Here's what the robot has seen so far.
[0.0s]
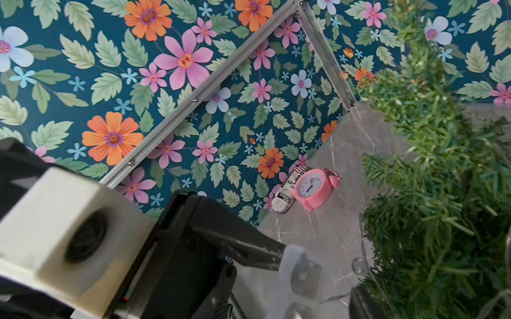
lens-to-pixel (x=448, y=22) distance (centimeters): 51
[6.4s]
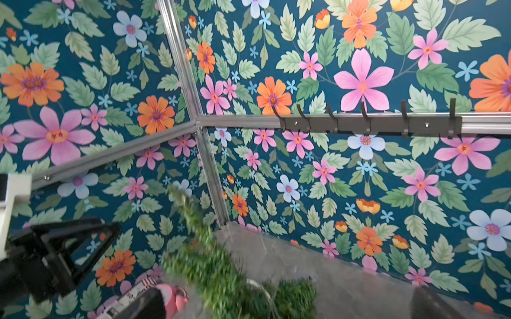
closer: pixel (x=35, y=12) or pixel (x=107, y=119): pixel (x=35, y=12)
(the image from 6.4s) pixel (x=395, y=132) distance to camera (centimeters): 51
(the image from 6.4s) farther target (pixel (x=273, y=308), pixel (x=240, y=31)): pixel (x=240, y=31)
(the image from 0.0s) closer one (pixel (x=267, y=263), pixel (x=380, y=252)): pixel (x=267, y=263)
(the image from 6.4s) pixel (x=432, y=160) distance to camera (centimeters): 48
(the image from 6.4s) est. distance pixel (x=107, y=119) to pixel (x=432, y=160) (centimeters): 83
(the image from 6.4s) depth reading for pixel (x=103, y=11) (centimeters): 71
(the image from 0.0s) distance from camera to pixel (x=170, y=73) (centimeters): 66
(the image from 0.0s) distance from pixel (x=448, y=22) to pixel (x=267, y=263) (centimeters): 65
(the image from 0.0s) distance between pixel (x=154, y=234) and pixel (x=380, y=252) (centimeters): 17
